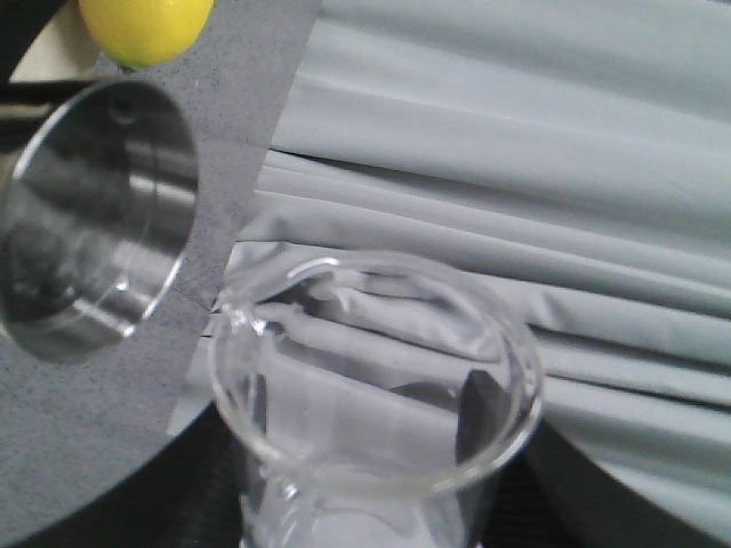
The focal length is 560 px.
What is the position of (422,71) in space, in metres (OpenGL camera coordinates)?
(0.065, 0.237, -0.697)

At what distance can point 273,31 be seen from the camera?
22.87 inches

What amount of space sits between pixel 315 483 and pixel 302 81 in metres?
0.672

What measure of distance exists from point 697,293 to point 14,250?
1.967ft

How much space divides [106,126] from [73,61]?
231mm

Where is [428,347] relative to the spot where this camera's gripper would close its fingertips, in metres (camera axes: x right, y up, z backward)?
(0.012, 0.013, -0.003)

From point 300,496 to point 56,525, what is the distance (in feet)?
0.100

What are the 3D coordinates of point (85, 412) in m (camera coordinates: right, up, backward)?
(-0.212, -0.112, -0.420)

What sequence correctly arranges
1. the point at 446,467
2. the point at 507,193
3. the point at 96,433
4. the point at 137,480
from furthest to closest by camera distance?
the point at 507,193 > the point at 96,433 > the point at 446,467 > the point at 137,480

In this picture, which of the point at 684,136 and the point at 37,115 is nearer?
the point at 37,115

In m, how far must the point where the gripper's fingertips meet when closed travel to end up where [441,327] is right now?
0.024

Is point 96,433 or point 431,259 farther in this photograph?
point 431,259

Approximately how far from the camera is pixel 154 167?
11.3cm

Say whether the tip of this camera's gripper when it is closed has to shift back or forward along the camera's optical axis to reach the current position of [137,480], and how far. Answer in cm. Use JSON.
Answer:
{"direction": "back", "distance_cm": 4.1}

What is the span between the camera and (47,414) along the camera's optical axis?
0.376 metres

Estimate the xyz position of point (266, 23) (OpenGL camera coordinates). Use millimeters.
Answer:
(-103, 237, -560)

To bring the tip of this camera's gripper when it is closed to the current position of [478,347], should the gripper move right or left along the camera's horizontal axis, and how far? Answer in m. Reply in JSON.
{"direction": "right", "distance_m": 0.023}

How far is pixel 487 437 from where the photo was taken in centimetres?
10.0

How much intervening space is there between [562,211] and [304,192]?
11.56 inches

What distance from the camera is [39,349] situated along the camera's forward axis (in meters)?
0.098

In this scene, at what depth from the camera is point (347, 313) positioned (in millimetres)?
128

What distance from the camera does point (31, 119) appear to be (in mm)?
90

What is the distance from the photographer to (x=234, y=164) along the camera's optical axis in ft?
1.874

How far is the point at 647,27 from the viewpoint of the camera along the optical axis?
660mm

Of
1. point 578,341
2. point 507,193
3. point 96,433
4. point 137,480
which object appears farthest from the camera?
point 507,193

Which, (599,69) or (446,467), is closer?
(446,467)

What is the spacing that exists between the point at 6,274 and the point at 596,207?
61.5cm
